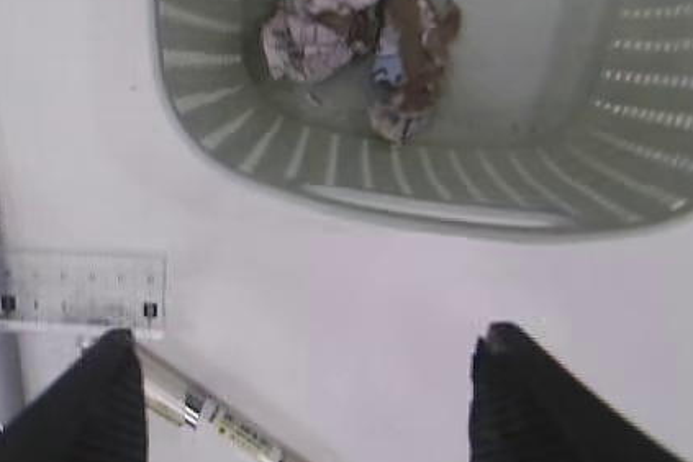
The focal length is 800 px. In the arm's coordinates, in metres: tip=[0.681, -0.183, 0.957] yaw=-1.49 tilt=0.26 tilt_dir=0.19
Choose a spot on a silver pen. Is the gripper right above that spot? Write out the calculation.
Silver pen: pixel (176, 398)
Where the gripper would land: (311, 178)
Offset right in the picture ≈ -0.047 m
Offset up in the picture ≈ -0.076 m
Picture right, in the arm's axes = (cos(yaw), sin(yaw)) = (cos(-1.49), sin(-1.49)) = (0.081, -0.997)
Picture up, in the arm's axes = (-sin(yaw), cos(yaw)) = (0.997, 0.081)
Move = offset right · picture right + offset up · picture up = -0.047 · (0.081, -0.997) + (-0.076) · (0.997, 0.081) = (-0.080, 0.041) m
Goal = tip + move = (0.681, -0.183) + (-0.080, 0.041) = (0.601, -0.142) m
Length of the move = √((-0.080)² + 0.041²) = 0.090 m
Lined up (within 0.02 m)? 0.090 ≥ 0.02, so no
